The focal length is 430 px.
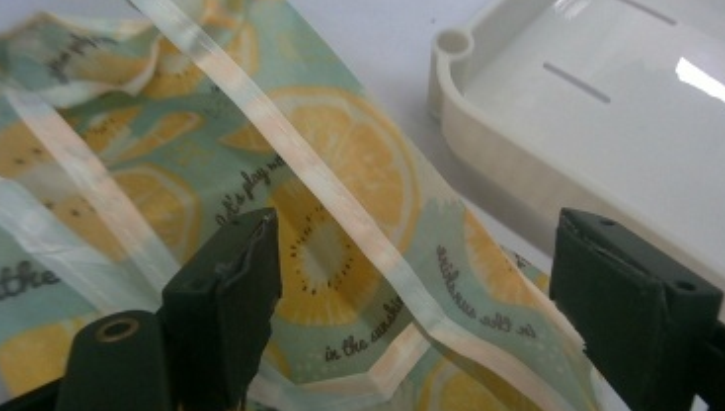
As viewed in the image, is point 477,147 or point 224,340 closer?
point 224,340

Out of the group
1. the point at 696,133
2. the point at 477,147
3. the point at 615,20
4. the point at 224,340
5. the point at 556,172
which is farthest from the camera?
the point at 615,20

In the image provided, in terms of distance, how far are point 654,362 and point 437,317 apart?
0.060 meters

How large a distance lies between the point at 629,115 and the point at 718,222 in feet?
0.190

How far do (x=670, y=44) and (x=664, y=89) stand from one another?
29 mm

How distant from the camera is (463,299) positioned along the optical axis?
0.122 metres

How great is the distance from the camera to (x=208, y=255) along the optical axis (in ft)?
0.252

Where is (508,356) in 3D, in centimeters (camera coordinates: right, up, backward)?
(3.8, -3.9, -10.9)

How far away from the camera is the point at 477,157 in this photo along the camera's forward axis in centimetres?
17.0

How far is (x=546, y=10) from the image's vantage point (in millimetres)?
215

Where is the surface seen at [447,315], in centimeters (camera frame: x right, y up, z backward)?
(2.4, -3.1, -12.1)

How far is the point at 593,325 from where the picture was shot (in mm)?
82

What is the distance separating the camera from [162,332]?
0.065 meters

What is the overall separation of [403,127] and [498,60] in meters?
0.057

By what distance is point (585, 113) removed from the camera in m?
0.192

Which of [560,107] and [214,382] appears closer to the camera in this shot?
[214,382]

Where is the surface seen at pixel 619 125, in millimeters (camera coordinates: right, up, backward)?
(116, 36, -189)

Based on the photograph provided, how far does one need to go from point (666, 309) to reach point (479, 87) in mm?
154

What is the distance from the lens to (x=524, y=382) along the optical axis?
11.1 centimetres

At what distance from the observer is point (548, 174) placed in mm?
145

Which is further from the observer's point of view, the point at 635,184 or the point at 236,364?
the point at 635,184

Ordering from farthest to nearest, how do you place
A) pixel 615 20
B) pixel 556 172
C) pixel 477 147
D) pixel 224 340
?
pixel 615 20 → pixel 477 147 → pixel 556 172 → pixel 224 340

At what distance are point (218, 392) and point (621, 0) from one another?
25.7 centimetres
